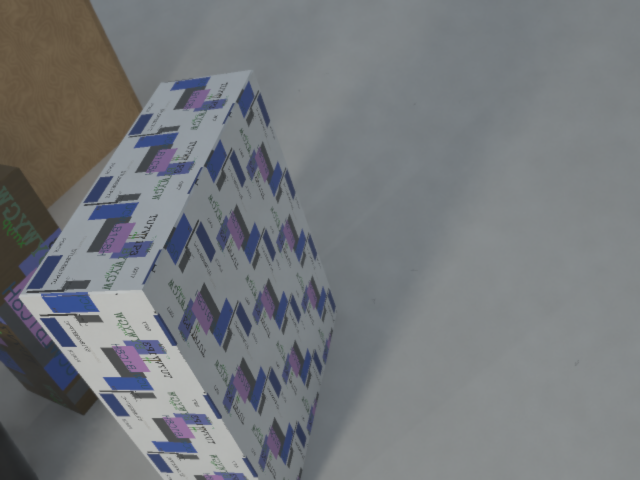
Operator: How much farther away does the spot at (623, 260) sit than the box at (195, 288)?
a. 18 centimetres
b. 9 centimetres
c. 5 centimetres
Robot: a.
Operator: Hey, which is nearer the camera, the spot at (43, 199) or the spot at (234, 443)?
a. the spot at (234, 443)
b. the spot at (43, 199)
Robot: a.
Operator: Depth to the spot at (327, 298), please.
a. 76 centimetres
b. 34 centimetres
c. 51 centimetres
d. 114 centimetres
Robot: c.
